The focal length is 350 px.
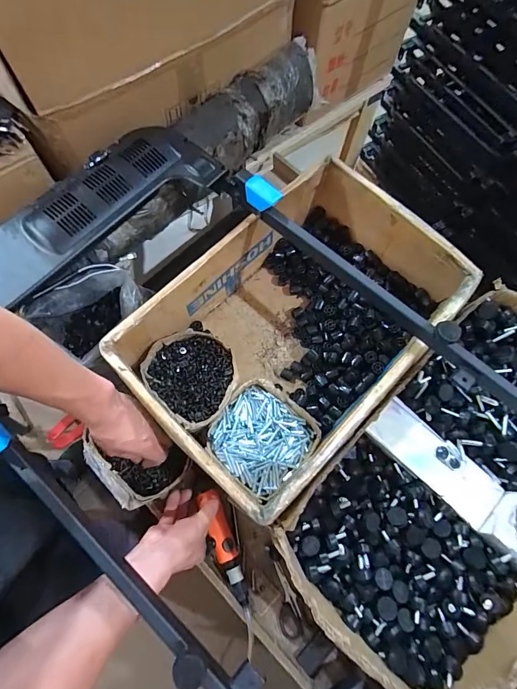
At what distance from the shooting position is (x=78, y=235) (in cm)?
49.6

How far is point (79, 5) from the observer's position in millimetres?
449

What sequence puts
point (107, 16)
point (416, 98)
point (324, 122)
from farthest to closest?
point (416, 98) > point (324, 122) > point (107, 16)

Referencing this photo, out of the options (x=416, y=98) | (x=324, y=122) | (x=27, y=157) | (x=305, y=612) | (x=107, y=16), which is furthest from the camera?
(x=416, y=98)

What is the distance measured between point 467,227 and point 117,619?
1.368 meters

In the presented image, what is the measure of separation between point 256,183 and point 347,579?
0.603 m

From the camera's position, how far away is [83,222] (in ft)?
1.648

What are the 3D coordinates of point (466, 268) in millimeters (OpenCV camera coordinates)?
(336, -123, 572)

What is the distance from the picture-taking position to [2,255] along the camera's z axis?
49.1 cm

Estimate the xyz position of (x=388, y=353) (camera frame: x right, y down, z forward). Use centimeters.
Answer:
(23.4, 1.6, 63.4)

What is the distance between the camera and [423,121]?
1281mm

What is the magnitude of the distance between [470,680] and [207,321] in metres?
0.656

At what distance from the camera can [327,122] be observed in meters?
0.941

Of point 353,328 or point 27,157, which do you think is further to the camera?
point 353,328

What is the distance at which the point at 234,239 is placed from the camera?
57.6 cm

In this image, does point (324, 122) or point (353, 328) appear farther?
point (324, 122)

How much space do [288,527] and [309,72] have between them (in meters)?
0.832

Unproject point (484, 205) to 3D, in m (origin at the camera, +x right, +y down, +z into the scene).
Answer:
(0.718, -0.441, 1.121)

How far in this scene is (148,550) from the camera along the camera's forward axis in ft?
1.559

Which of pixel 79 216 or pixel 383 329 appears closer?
pixel 79 216

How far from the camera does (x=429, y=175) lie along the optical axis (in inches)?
56.41

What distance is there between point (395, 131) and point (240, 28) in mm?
977

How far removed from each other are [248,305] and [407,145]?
3.728 ft
